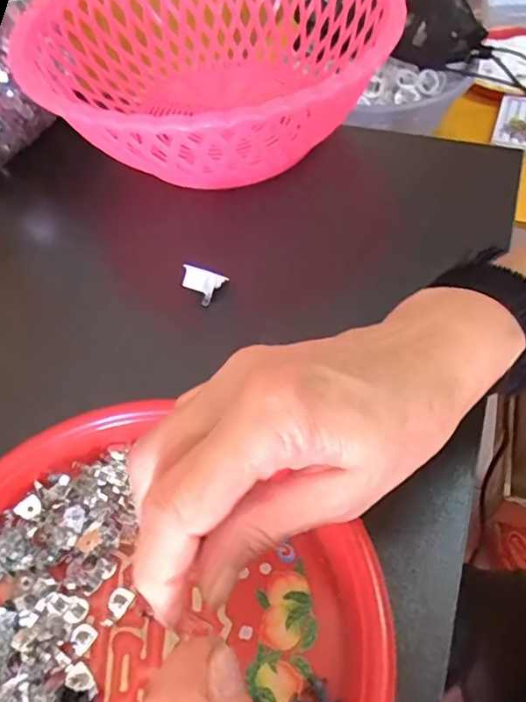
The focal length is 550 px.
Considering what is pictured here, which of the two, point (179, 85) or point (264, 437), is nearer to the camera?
point (264, 437)

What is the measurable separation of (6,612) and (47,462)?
0.261 feet

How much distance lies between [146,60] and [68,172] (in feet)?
0.448

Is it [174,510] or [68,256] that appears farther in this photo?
[68,256]

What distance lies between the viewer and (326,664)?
10.44 inches

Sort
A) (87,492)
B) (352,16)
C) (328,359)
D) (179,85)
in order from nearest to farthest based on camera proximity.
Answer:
(328,359) < (87,492) < (352,16) < (179,85)

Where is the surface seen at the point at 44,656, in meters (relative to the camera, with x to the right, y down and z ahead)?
(-0.104, 0.146, 0.269)

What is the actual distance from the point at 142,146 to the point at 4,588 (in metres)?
0.294

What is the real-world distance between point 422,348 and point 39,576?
0.234 m

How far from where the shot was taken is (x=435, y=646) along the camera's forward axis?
0.903 feet

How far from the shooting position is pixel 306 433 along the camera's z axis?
168 mm

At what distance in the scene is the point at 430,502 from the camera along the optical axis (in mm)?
306

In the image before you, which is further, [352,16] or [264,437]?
[352,16]

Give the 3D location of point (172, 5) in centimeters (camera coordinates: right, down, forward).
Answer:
(-9.1, -34.6, 55.5)

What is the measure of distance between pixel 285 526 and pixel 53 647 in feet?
0.544

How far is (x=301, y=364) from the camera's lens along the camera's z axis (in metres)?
0.179

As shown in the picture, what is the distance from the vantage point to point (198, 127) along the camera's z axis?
0.361 m

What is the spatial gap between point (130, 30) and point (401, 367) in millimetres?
510

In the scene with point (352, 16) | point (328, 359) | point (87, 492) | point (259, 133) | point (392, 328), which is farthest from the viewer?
point (352, 16)

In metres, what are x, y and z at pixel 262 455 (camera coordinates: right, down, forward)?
(0.000, 0.031, 0.166)

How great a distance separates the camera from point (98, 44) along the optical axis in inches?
20.71

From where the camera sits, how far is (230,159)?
16.05 inches

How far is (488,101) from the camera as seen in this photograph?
944 millimetres
